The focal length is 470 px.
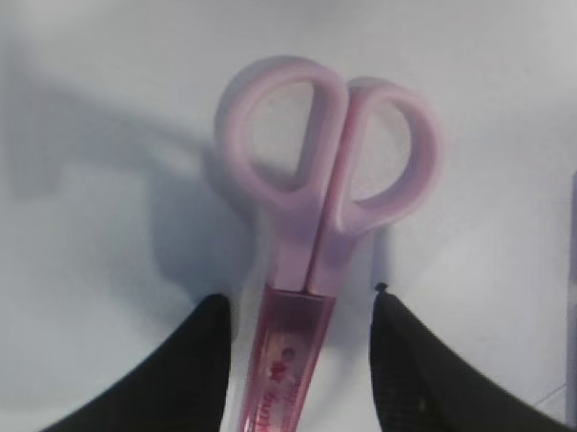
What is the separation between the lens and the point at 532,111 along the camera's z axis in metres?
0.120

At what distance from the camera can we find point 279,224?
117 mm

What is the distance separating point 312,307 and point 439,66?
6.8cm

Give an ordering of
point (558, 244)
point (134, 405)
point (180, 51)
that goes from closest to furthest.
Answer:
point (134, 405), point (180, 51), point (558, 244)

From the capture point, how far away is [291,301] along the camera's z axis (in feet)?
0.392

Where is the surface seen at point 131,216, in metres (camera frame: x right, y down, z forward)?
(-0.037, 0.000, 0.110)

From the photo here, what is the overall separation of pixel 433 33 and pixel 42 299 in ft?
0.367

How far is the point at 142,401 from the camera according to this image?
0.244 ft

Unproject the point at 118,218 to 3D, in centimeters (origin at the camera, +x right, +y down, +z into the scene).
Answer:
(-4.0, 0.1, 11.0)

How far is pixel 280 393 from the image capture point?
0.414ft

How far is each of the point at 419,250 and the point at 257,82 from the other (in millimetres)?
61

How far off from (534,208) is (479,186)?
18 millimetres

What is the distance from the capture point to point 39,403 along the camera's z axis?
11.9 centimetres

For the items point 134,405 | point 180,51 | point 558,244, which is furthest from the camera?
point 558,244

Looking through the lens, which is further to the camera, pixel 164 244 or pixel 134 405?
pixel 164 244

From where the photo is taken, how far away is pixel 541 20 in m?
0.115

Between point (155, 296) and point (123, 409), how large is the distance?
0.046 metres

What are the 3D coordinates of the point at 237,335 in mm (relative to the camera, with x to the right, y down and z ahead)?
(-13, 31, 123)

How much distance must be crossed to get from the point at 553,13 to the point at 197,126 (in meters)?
0.091

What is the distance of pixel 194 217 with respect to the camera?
0.113 metres

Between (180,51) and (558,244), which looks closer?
(180,51)

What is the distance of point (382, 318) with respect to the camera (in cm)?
10.6
